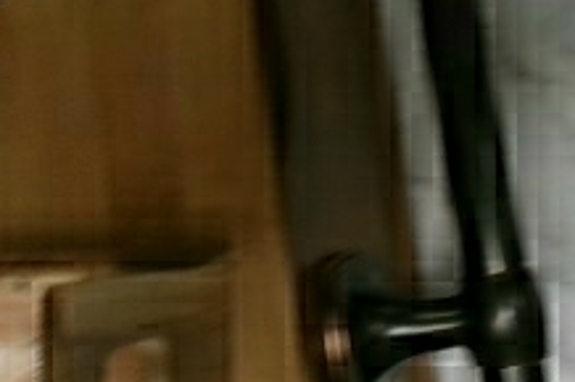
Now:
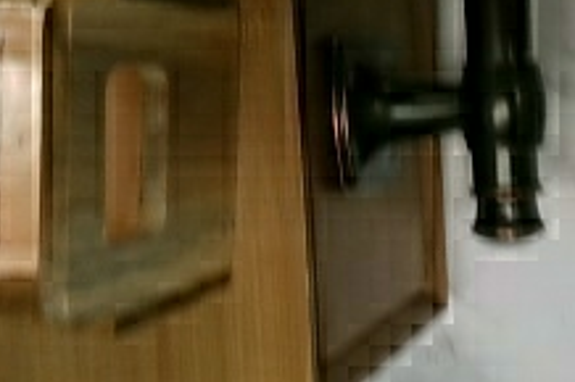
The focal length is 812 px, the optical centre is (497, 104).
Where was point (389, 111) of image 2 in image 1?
[386, 331]
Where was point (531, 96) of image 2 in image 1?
[532, 305]
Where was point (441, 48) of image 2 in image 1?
[423, 250]
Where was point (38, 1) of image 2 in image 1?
[33, 291]
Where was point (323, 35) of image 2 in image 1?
[313, 265]
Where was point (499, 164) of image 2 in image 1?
[506, 375]
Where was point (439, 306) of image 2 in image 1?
out of view
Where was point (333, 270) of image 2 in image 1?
out of view
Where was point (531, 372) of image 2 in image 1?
out of view
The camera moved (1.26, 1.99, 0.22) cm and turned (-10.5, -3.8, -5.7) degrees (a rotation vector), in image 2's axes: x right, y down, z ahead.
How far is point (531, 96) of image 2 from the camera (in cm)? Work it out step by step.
In image 1: (532, 305)
Lens distortion: small
Without the rotation = (532, 305) rotated by (10.5, 3.8, 5.7) degrees = (572, 158)
Parallax in y = 158 - 96 = 62 px
Pixels from centre = 158 - 104 = 54 px
Depth = (focal length * move down - pixels from centre * move ahead) / parallax = (812 * 1.99 - 54 * 0.22) / 62 = (1615.88 - 11.88) / 62 = 1604 / 62 = 25.9 cm
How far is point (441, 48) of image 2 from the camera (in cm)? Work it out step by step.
In image 1: (423, 250)
Lens distortion: small
Without the rotation = (423, 250) rotated by (10.5, 3.8, 5.7) degrees = (471, 94)
Parallax in y = 94 - 48 = 46 px
Pixels from centre = 94 - 104 = -10 px
Depth = (focal length * move down - pixels from centre * move ahead) / parallax = (812 * 1.99 - (-10) * 0.22) / 46 = (1615.88 - (-2.2)) / 46 = 1618.08 / 46 = 35.2 cm
